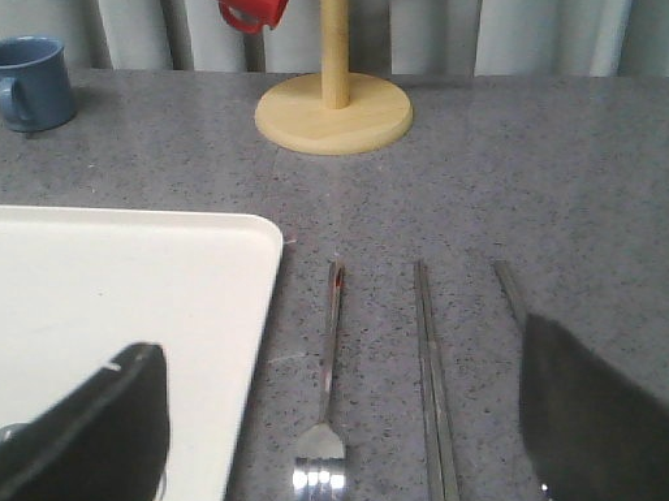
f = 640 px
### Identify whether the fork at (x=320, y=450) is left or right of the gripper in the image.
Left.

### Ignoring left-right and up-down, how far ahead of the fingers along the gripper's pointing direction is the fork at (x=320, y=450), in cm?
15.9 centimetres.

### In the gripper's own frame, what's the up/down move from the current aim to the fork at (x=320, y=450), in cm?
Down 15.3 centimetres.

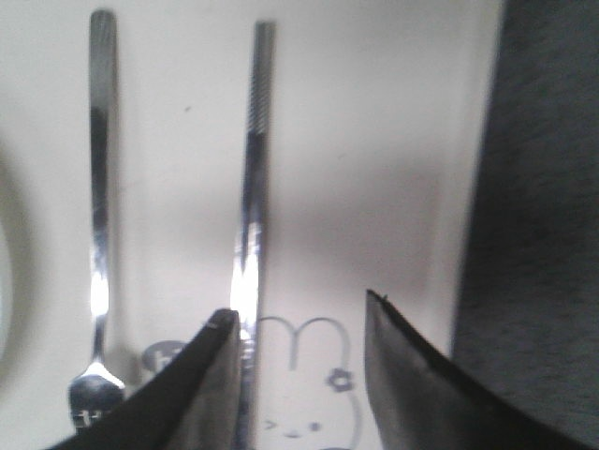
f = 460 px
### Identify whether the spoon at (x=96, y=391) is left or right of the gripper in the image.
Left.

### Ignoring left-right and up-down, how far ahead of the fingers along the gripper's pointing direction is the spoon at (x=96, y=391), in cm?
5.1 centimetres.

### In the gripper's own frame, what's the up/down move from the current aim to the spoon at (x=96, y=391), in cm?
Down 6.1 centimetres.

